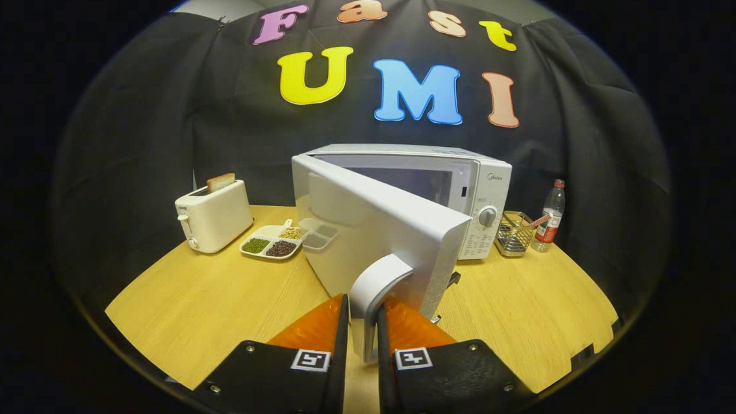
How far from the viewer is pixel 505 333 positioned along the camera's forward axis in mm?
209

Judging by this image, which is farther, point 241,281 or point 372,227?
point 241,281

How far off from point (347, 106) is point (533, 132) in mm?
787

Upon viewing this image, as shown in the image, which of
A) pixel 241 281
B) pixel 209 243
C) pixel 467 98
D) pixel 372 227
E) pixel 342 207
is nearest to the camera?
pixel 372 227

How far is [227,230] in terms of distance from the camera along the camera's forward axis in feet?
1.575

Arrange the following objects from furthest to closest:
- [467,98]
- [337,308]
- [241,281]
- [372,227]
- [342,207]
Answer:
[467,98]
[241,281]
[342,207]
[372,227]
[337,308]

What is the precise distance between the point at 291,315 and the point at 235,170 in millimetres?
752

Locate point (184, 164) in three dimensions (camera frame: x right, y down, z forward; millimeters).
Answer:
(-795, -219, 650)

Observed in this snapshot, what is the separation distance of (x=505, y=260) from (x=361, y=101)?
0.739 meters

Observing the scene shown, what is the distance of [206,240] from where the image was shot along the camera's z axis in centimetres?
41.2

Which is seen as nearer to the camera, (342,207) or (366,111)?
(342,207)

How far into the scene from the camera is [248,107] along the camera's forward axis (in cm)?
67.7

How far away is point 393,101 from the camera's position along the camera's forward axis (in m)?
0.696

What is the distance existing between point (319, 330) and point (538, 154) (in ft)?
3.288

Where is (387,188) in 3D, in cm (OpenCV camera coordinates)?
(1.5, -1.6, 16.0)

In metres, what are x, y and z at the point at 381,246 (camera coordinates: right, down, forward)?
(0.009, 0.031, 0.144)

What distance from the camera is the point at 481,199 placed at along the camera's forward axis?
347mm

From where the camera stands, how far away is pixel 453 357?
59 mm

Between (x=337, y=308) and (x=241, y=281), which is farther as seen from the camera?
(x=241, y=281)

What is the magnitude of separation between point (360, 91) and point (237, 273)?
2.536 ft

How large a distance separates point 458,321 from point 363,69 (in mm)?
905

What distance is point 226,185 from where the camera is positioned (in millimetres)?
492

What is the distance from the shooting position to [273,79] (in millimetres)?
648
